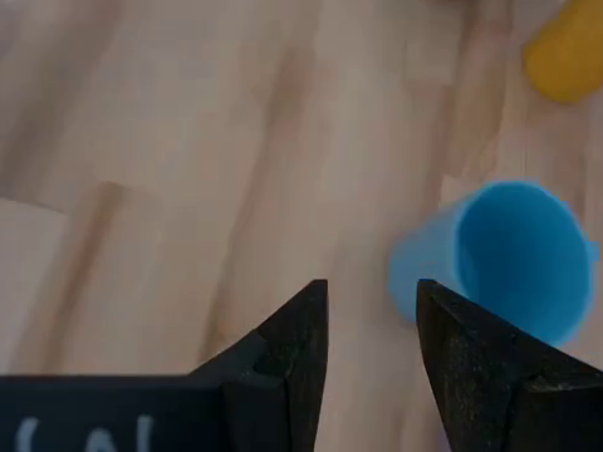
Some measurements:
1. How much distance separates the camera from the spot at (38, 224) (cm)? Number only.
24.5
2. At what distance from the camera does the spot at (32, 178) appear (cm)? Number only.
24.9
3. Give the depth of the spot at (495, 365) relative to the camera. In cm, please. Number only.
6.1
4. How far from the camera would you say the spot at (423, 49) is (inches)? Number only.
13.2
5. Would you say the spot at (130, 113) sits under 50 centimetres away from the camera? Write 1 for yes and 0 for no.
1
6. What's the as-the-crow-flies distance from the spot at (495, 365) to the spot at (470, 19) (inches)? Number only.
14.9
